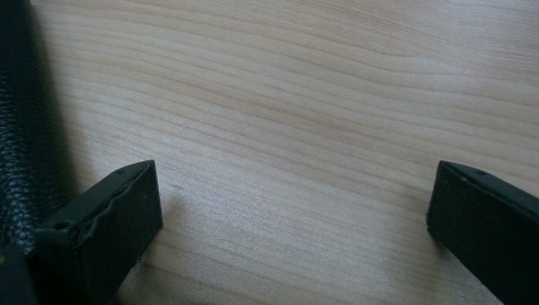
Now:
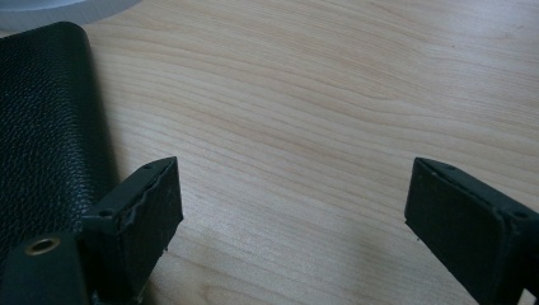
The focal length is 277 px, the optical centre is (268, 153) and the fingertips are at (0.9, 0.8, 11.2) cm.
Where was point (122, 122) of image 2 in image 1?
[76, 98]
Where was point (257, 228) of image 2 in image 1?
[252, 224]
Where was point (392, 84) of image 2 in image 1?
[409, 37]
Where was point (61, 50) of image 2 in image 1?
out of view
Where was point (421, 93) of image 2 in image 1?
[445, 47]
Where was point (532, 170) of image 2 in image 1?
out of view
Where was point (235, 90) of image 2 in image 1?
[218, 52]
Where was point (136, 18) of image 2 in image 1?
out of view
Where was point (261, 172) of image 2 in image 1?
[254, 152]
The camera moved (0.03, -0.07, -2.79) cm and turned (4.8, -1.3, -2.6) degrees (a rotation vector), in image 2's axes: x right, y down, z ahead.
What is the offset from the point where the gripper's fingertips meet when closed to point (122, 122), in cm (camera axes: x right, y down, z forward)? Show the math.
Match in image 1: (76, 98)
Lens distortion: small
Without the rotation = (76, 98) rotated by (-4.8, 1.3, 2.6) degrees = (90, 114)
Disparity in x = 90 − 122 = -32 px
Pixels from centre = 90 − 268 = -178 px
Depth = (focal length × move right − pixels from centre × move ahead) / disparity = (277 × 0.03 − (-178) × (-2.79)) / (-32) = (8.31 − 496.62) / (-32) = -488.31 / (-32) = 15.3 cm
Right of the camera = (x − centre x) × depth / focal length = (122 − 268) × 15.3 / 277 = -8.1 cm
Down from the camera = (y − centre y) × depth / focal length = (122 − 153) × 15.3 / 277 = -1.7 cm
Offset = (right, down, depth) − fingertips = (-8.1, -1.7, 15.3) − (0.9, 0.8, 11.2) = (-9.0, -2.5, 4.1) cm
Between the fingers? no
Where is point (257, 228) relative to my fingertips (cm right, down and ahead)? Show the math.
Match in image 1: (252, 224)
Lens distortion: small
Without the rotation = (252, 224) rotated by (-4.8, 1.3, 2.6) degrees = (254, 249)
Disparity in y = 249 − 228 = 21 px
Pixels from centre = 249 − 153 = 96 px
Depth = (focal length × move down − pixels from centre × move ahead) / disparity = (277 × (-0.07) − 96 × (-2.79)) / 21 = (-19.39 − (-267.84)) / 21 = 248.45 / 21 = 11.8 cm
Right of the camera = (x − centre x) × depth / focal length = (257 − 268) × 11.8 / 277 = -0.5 cm
Down from the camera = (y − centre y) × depth / focal length = (228 − 153) × 11.8 / 277 = 3.2 cm
Offset = (right, down, depth) − fingertips = (-0.5, 3.2, 11.8) − (0.9, 0.8, 11.2) = (-1.4, 2.4, 0.6) cm
Between the fingers? no
